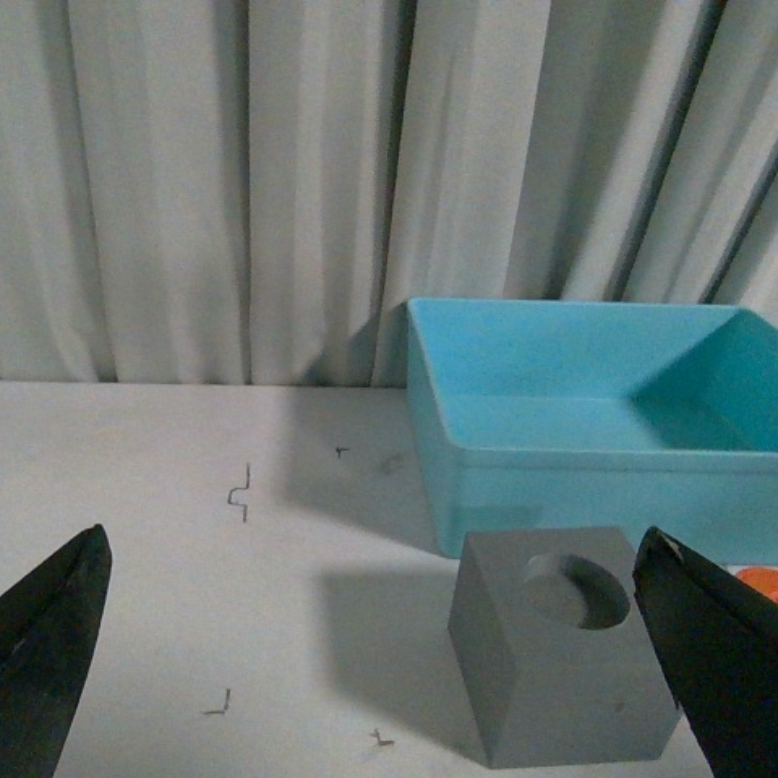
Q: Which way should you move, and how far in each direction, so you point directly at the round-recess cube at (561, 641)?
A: You'd go 11.3 centimeters to the right and 17.8 centimeters down.
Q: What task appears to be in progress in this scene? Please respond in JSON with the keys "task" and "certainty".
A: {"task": "possibly picking up the grey block and placing it in the blue bin", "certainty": "low"}
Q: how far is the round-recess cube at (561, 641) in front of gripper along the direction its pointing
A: Around 12.5 centimeters forward.
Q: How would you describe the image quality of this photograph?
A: Somewhat grainy and soft
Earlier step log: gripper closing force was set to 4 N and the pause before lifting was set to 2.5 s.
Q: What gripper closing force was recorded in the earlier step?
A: 4 N
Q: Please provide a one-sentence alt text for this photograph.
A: A grey block with a round recess sits in front of a light blue bin on a pale surface, with a pale curtain behind and two dark gripper fingers in the foreground.
